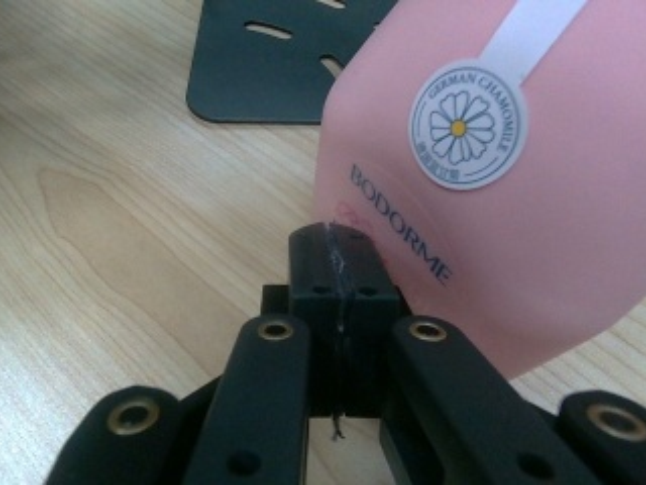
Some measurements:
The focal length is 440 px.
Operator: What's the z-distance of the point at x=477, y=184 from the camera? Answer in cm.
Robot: 7.6 centimeters.
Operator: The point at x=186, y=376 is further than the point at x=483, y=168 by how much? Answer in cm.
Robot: 4.8 centimeters.
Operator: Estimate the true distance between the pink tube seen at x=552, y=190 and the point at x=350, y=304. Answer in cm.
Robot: 3.6 centimeters.
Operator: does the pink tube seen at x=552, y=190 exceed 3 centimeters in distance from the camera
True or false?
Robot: True.
